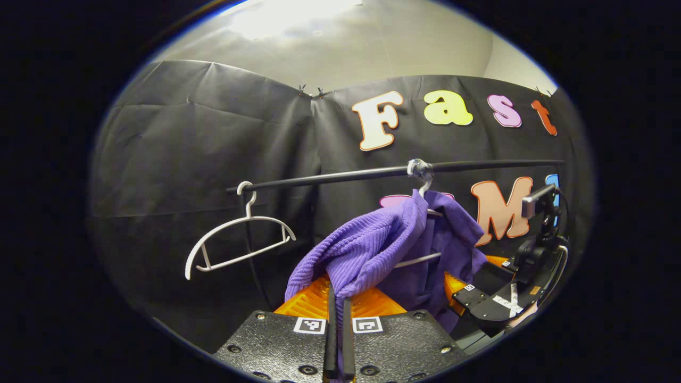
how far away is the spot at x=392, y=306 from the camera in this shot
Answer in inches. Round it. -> ~3 inches.
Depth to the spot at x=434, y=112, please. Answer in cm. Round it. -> ~58 centimeters.
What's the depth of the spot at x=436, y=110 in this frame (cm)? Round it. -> ~57 centimeters.
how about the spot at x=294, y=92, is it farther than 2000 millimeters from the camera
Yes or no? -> No.
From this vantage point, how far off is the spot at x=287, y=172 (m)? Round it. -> ~0.68 meters.
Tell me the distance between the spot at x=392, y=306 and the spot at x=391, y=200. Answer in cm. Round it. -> ~62 centimeters.
